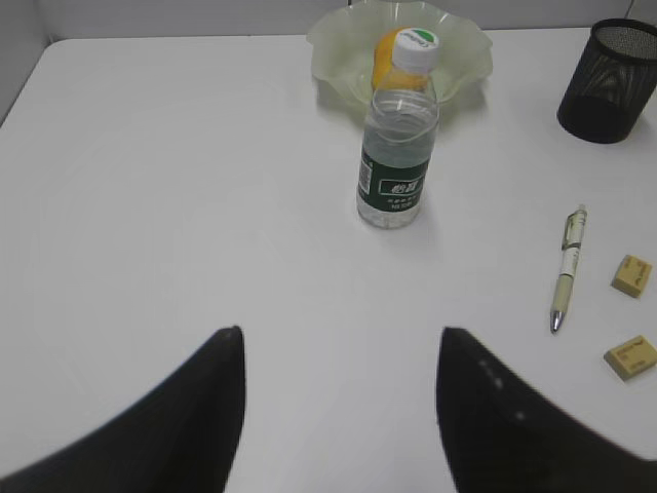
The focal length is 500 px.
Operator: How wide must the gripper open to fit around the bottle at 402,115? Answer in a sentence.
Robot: To fit around the bottle at 402,115, the fingers should spread 5.3 cm.
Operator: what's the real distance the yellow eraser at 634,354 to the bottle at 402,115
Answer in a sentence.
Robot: Between the yellow eraser at 634,354 and the bottle at 402,115, the distance is 23.8 cm.
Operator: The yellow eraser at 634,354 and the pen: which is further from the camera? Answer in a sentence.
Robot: Between the yellow eraser at 634,354 and the pen, the greater distance from the camera belongs to the pen.
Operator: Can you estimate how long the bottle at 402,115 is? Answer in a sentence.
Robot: The physical length of the bottle at 402,115 comes to roughly 16.8 cm.
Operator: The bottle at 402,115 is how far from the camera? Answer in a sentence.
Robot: Looking through the camera, the bottle at 402,115 is about 36.8 cm away.
